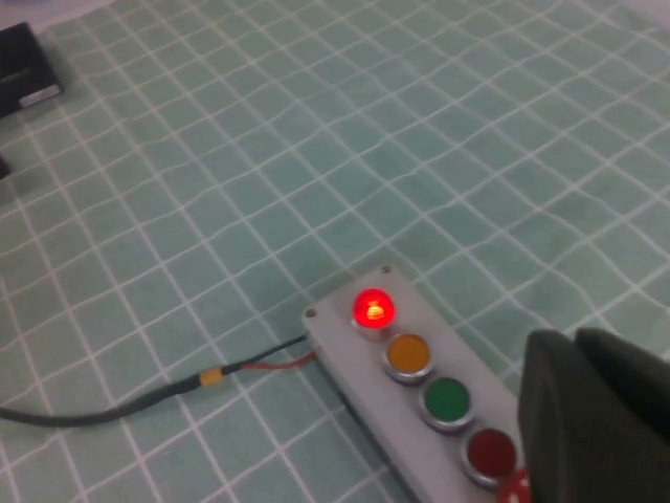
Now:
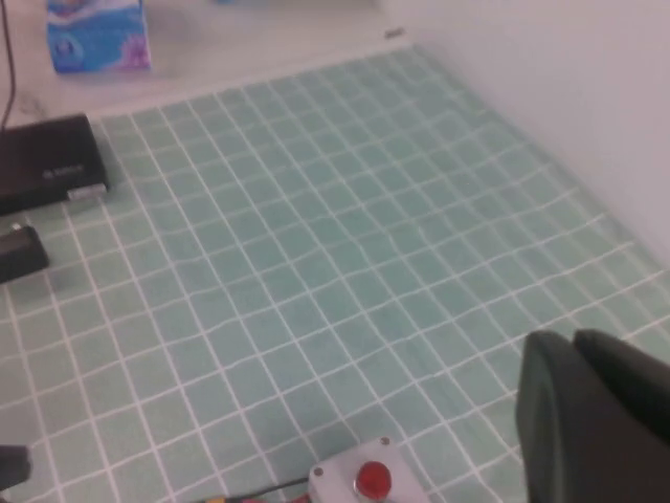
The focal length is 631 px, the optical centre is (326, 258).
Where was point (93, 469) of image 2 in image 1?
[75, 359]
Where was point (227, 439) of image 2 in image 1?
[219, 306]
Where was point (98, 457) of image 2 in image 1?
[80, 346]
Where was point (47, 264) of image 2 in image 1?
[8, 171]
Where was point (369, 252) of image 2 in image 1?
[353, 97]
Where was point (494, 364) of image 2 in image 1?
[515, 181]
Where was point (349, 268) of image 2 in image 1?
[332, 117]
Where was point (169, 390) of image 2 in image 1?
[149, 269]
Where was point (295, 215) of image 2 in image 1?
[267, 76]
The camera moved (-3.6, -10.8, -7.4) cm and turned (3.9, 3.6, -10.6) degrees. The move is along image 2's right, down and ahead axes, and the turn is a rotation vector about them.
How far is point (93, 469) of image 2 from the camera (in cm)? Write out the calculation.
Same point in image 1: (75, 359)
Lens distortion: small
Corrected for the turn = (75, 359) rotated by (-3.9, -3.6, 10.6) degrees = (6, 353)
Shift in y = 353 - 469 = -116 px
Pixels from centre = 353 - 258 = 95 px
Depth = (focal length * move down - pixels from centre * move ahead) / shift = (631 * (-10.8) - 95 * (-7.4)) / (-116) = (-6814.8 - (-703)) / (-116) = -6111.8 / (-116) = 52.7 cm
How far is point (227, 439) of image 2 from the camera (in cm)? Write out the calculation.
Same point in image 1: (219, 306)
Lens distortion: small
Corrected for the turn = (219, 306) rotated by (-3.9, -3.6, 10.6) degrees = (166, 325)
Shift in y = 325 - 439 = -114 px
Pixels from centre = 325 - 258 = 67 px
Depth = (focal length * move down - pixels from centre * move ahead) / shift = (631 * (-10.8) - 67 * (-7.4)) / (-114) = (-6814.8 - (-495.8)) / (-114) = -6319 / (-114) = 55.4 cm
